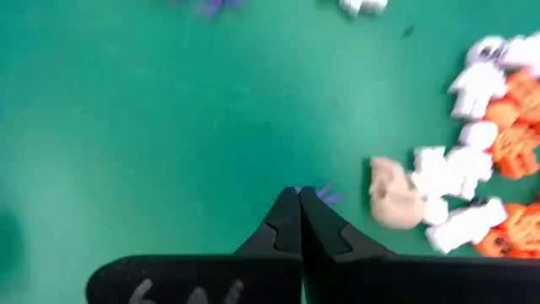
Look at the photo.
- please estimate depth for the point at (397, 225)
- Estimated at 12.2 centimetres.
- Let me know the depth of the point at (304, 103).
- Maybe 13.7 centimetres.
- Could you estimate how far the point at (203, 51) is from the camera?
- Its depth is about 14.1 centimetres.
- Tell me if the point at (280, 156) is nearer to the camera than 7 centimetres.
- No
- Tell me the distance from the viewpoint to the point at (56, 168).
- About 14.6 centimetres from the camera.
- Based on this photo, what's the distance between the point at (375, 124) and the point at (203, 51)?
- Best guess: 9.4 centimetres.
